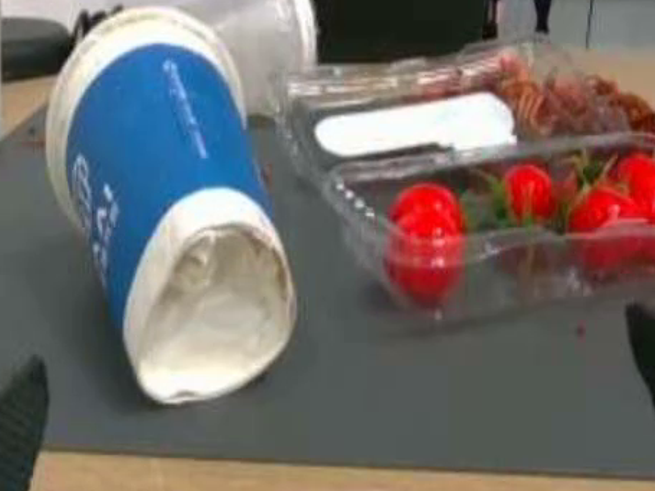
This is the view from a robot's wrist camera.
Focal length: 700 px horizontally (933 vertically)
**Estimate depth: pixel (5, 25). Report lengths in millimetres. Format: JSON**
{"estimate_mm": 690}

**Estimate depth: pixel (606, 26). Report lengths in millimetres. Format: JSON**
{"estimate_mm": 2817}

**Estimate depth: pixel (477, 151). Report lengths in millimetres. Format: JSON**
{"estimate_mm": 380}

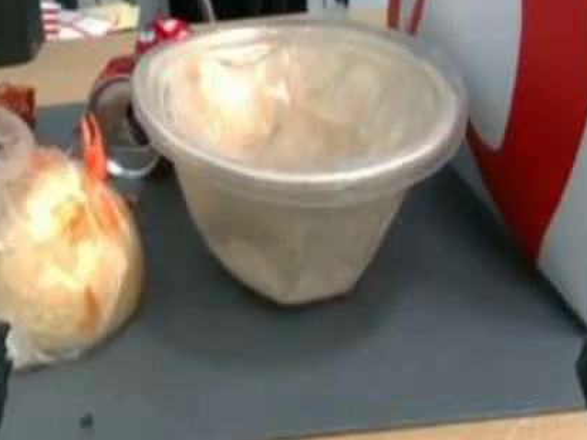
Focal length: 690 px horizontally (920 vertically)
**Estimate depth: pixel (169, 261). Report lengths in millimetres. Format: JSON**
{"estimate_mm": 369}

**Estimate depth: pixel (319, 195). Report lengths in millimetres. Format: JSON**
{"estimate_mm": 284}

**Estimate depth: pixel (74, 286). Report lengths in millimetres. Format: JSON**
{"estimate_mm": 297}

